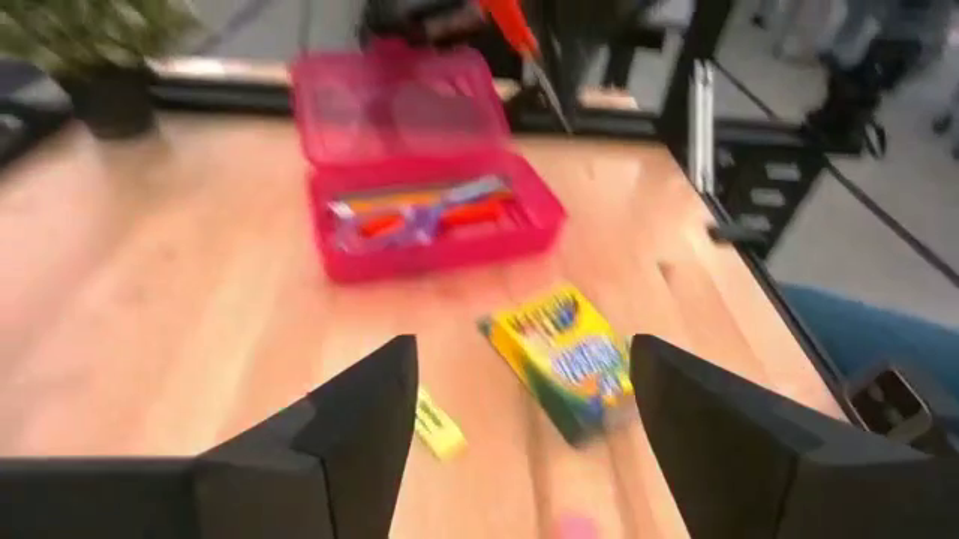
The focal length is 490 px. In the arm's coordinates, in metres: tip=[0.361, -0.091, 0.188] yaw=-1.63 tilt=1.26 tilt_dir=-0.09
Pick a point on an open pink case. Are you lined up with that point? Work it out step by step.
Open pink case: pixel (451, 259)
Going straight down, the gripper lands: below the picture
Error right in the picture ≈ -0.021 m
Error up in the picture ≈ 0.251 m
Picture right, in the arm's axes = (cos(yaw), sin(yaw)) = (cos(-1.63), sin(-1.63)) = (-0.059, -0.998)
Picture up, in the arm's axes = (-sin(yaw), cos(yaw)) = (0.998, -0.059)
Move = error right × picture right + error up × picture up = -0.021 × (-0.059, -0.998) + 0.251 × (0.998, -0.059) = (0.252, 0.006) m
Goal = tip + move = (0.361, -0.091) + (0.252, 0.006) = (0.613, -0.085) m
Length of the move = √(0.252² + 0.006²) = 0.252 m
Lined up (within 0.02 m)? 0.252 ≥ 0.02, so no
